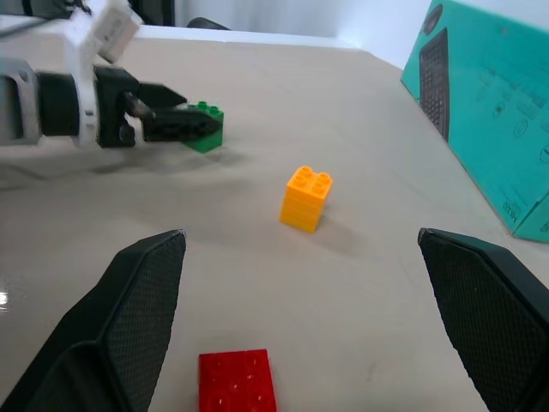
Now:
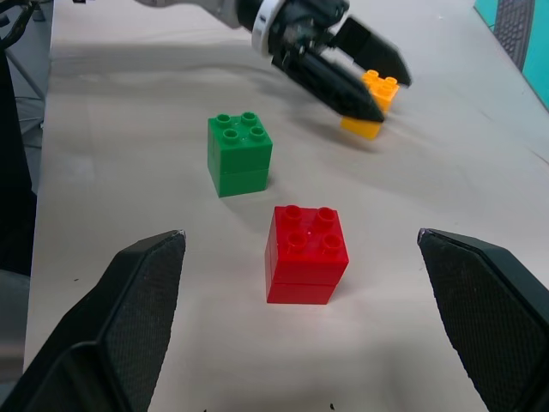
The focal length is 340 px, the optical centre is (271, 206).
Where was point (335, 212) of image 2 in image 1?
[265, 349]
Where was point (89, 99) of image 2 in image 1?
[11, 211]
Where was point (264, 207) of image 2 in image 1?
[199, 328]
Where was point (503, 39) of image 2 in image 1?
[428, 112]
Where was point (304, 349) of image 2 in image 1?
out of view
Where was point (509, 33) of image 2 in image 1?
[433, 107]
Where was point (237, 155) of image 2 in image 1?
hidden
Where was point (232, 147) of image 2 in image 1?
hidden
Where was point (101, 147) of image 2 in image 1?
[18, 270]
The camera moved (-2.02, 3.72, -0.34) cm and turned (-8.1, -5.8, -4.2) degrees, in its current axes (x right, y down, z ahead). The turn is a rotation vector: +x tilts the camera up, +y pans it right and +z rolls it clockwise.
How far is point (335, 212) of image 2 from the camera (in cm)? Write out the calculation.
Match in image 1: (265, 349)
Lens distortion: small
Corrected for the turn = (265, 349) rotated by (8.1, 5.8, 4.2) degrees = (291, 296)
Shift in y = 296 - 212 = 84 px
Pixels from centre = 296 - 206 = 90 px
Depth = (focal length * move down - pixels from centre * move ahead) / shift = (340 * 3.72 - 90 * (-0.34)) / 84 = (1264.8 - (-30.6)) / 84 = 1295.4 / 84 = 15.4 cm
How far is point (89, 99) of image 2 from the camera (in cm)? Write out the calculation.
Match in image 1: (11, 211)
Lens distortion: too large to triangulate
Depth by eye: about 25.2 cm
